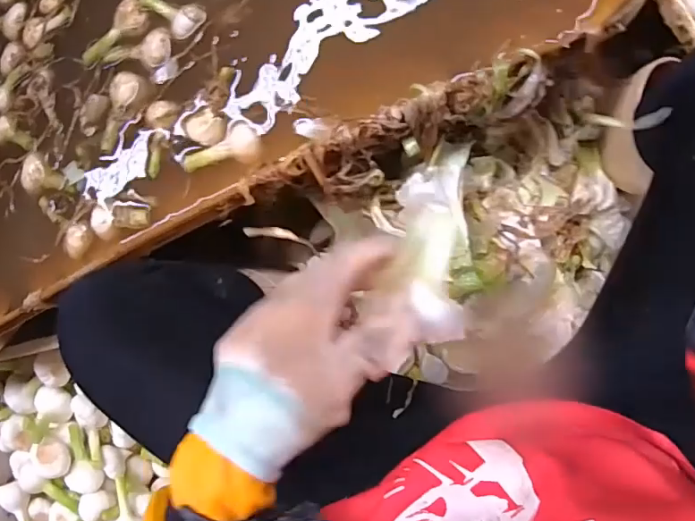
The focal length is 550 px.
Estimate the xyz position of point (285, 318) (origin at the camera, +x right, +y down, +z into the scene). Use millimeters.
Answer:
(-34, 32, 300)

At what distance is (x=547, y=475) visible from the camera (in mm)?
282

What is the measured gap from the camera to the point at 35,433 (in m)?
0.66

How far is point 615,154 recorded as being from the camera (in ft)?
1.95

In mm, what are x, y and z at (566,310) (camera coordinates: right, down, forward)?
(237, 57, 567)

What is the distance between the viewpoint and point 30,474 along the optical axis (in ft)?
2.18

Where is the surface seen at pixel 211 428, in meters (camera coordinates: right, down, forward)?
(-0.074, 0.091, 0.282)

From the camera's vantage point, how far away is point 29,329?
62.1cm

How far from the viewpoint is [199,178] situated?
61.2 cm

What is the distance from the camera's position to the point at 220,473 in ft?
0.88

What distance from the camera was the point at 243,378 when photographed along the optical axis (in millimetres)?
286

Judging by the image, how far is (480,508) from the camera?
0.925ft
